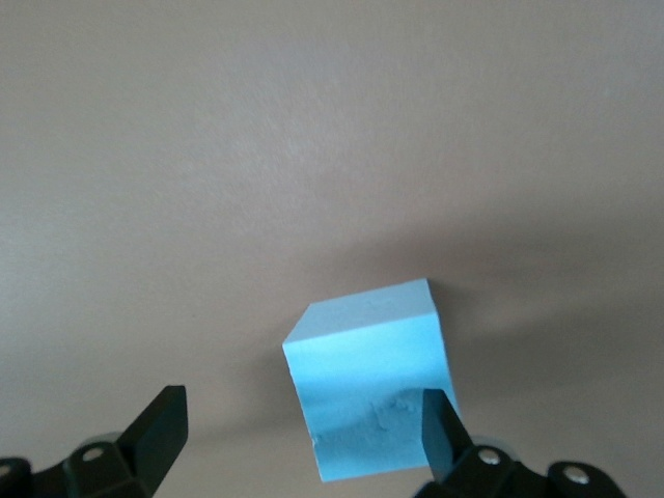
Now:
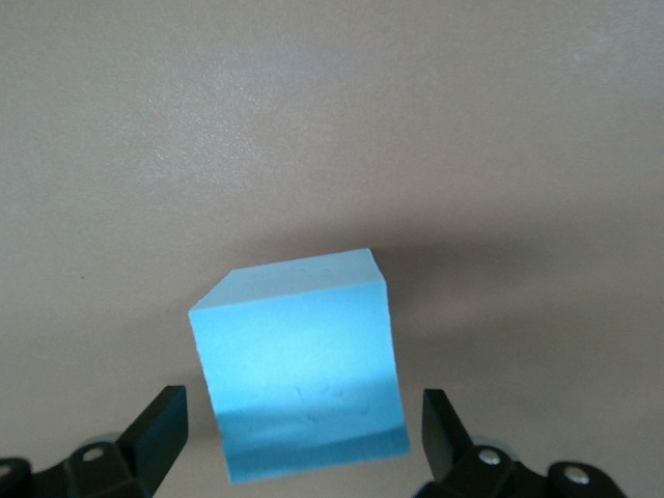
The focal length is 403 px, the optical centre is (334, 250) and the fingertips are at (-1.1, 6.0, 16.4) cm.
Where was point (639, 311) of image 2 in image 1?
out of view
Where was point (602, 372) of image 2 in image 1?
out of view
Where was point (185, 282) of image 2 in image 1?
[275, 315]
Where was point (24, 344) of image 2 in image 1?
[153, 371]
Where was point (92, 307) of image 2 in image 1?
[203, 339]
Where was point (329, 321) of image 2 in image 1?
[397, 348]
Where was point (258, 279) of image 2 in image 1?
[333, 313]
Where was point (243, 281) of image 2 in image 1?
[321, 315]
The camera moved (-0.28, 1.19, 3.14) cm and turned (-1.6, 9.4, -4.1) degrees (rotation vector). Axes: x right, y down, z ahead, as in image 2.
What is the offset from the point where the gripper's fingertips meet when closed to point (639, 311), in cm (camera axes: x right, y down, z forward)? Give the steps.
Same point in image 1: out of view, so can't triangulate
Estimated depth ≈ 18.5 cm
Right of the camera ≈ 14.2 cm
Down from the camera ≈ 2.8 cm
From the fingertips = (right, down, depth) − fingertips = (14.2, 2.8, 18.5) − (-1.1, 6.0, 16.4) = (15.3, -3.2, 2.1) cm
Would closing now pinch that exact spot? no
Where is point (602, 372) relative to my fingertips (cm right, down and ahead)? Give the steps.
Same point in image 1: out of view, so can't triangulate
Estimated depth ≈ 18.9 cm
Right of the camera ≈ 12.7 cm
Down from the camera ≈ 5.8 cm
From the fingertips = (right, down, depth) − fingertips = (12.7, 5.8, 18.9) − (-1.1, 6.0, 16.4) = (13.8, -0.2, 2.5) cm
Would closing now pinch that exact spot? no
